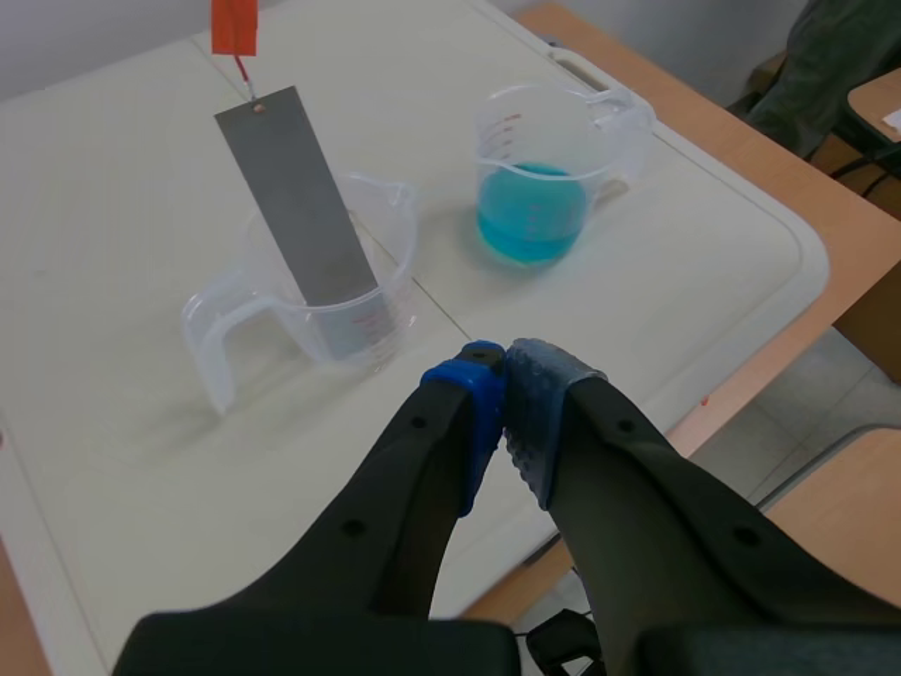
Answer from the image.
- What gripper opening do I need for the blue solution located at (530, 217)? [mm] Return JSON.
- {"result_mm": 69}
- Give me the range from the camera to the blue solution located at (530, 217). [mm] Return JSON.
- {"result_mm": 351}
